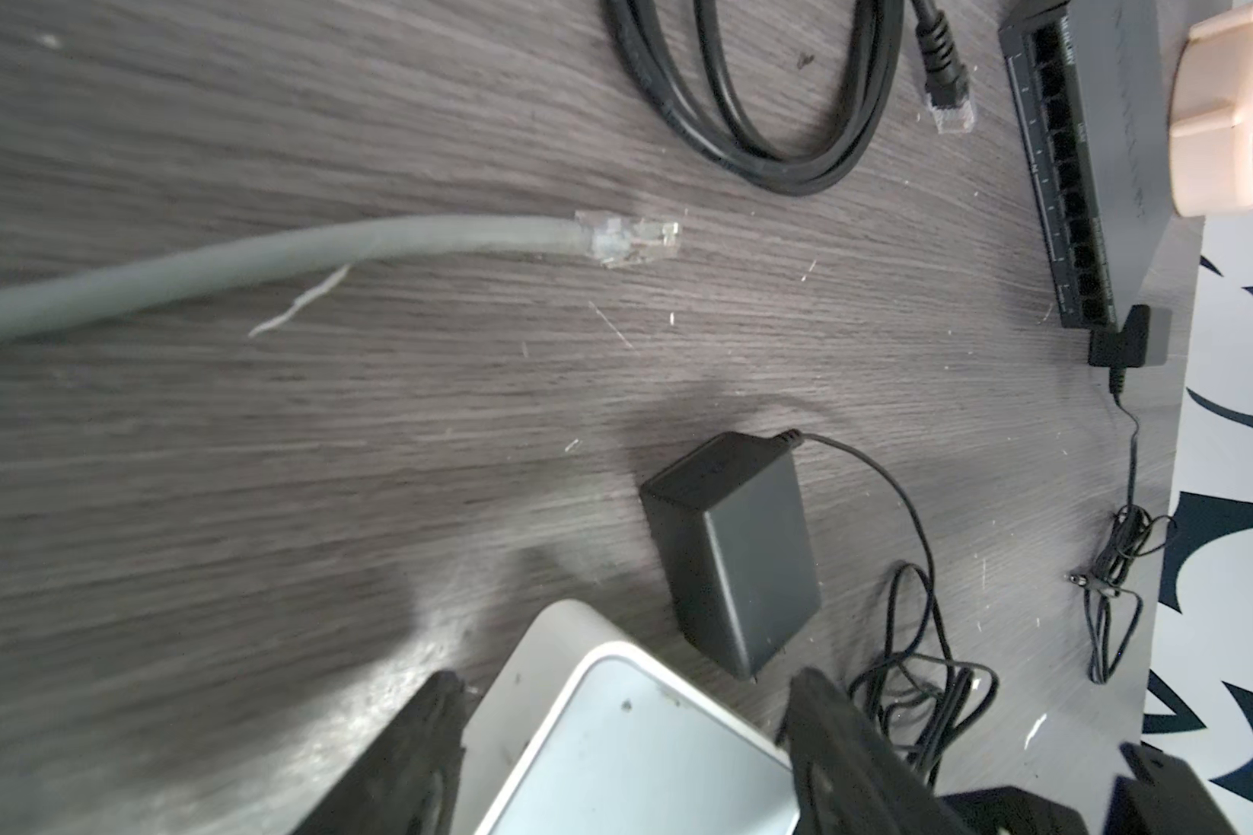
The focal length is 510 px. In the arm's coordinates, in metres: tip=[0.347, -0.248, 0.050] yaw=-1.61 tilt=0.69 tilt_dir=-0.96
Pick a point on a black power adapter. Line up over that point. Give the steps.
Black power adapter: pixel (734, 543)
Going straight down, the gripper lands at: (575, 666)
Error right in the image ~ 0.041 m
Error up in the image ~ 0.019 m
Image right, in the arm's axes = (cos(yaw), sin(yaw)) = (cos(-1.61), sin(-1.61)) = (-0.039, -0.999)
Image up, in the arm's axes = (-sin(yaw), cos(yaw)) = (0.999, -0.039)
Move = error right * image right + error up * image up = 0.041 * (-0.039, -0.999) + 0.019 * (0.999, -0.039) = (0.017, -0.042) m
Target = tip + move = (0.347, -0.248) + (0.017, -0.042) = (0.364, -0.290) m
Distance to move = sqrt(0.017**2 + (-0.042)**2) = 0.045 m
Lined up before moving (within 0.02 m)? 0.045 >= 0.02, so no
